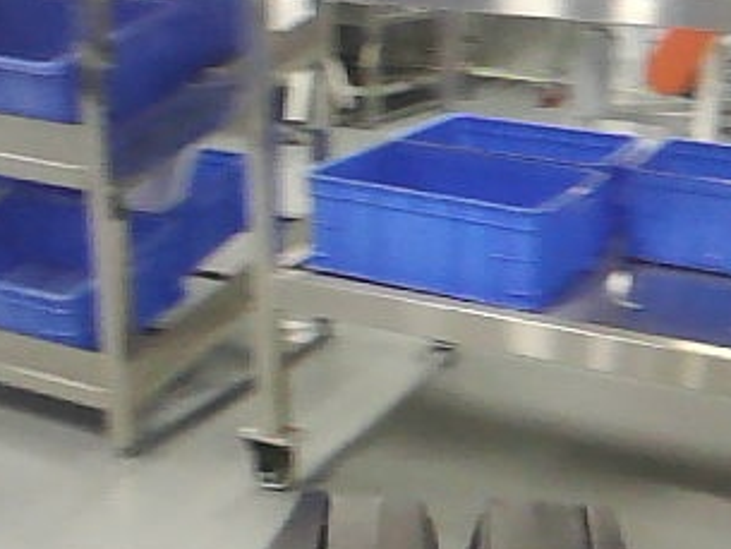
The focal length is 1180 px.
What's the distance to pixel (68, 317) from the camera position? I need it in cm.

207.8cm

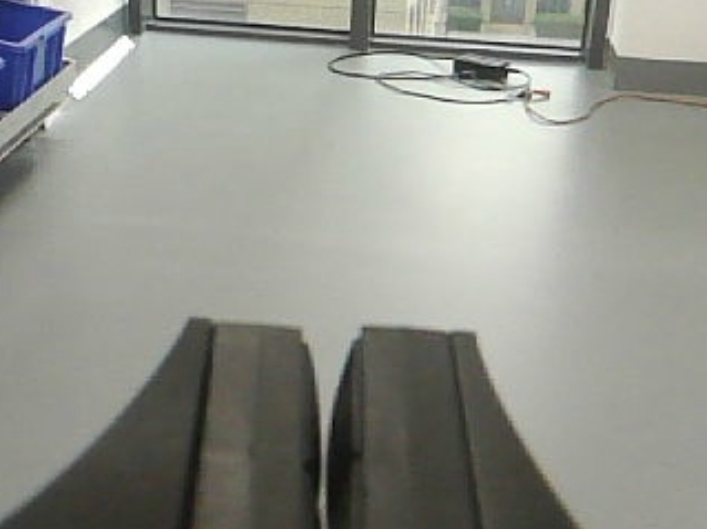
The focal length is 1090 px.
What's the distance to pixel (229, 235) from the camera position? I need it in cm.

229.8cm

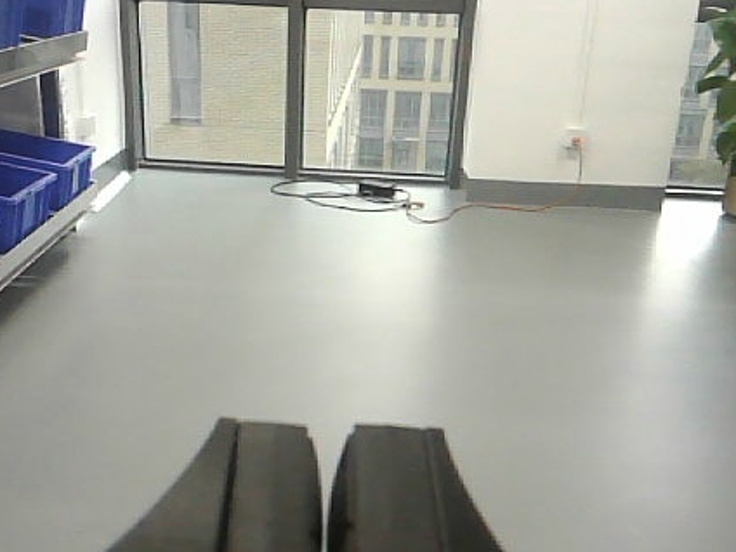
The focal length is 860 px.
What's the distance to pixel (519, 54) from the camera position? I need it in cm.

371.2cm

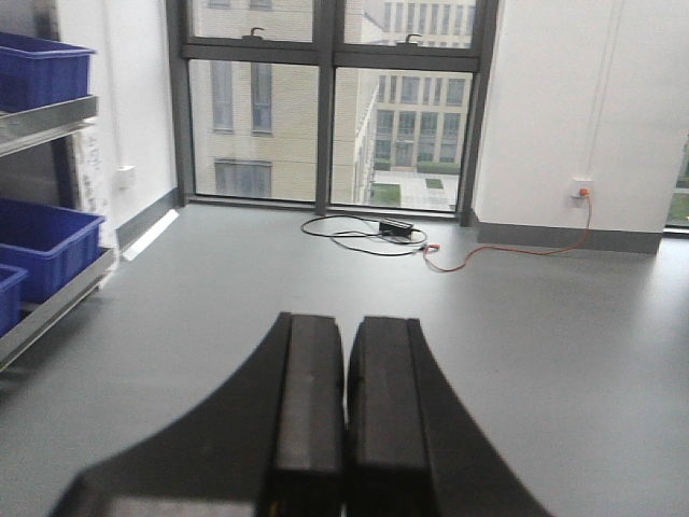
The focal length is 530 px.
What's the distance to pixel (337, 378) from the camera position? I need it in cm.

9.6cm

